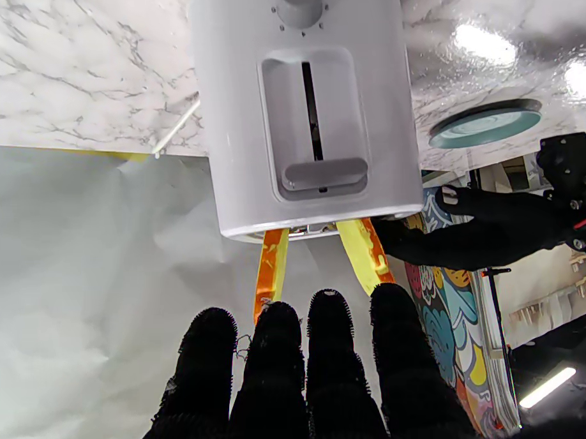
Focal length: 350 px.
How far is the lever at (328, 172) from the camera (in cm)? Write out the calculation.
Real size ≈ 4.6 cm
Edge pixels: (282, 179), (367, 168)
Size in the image = √((367 - 282)² + (179 - 168)²) = 86 px
Depth = focal length · real size / size in the image = 350 · 4.6 / 86 = 18.7 cm
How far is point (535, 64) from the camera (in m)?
0.414
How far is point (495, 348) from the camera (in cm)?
131.6
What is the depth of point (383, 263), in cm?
25.1
